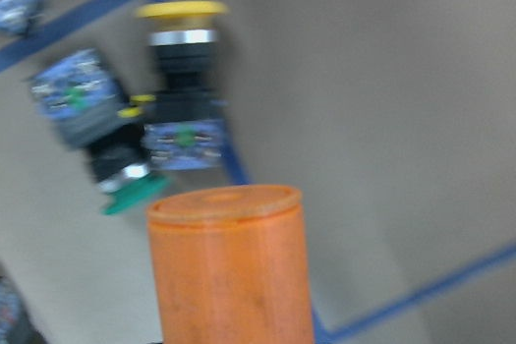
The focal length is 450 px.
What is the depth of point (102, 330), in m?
0.300
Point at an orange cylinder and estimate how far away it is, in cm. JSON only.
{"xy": [228, 246], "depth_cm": 11.6}
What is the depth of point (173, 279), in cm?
12.4
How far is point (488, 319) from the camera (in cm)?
32.2
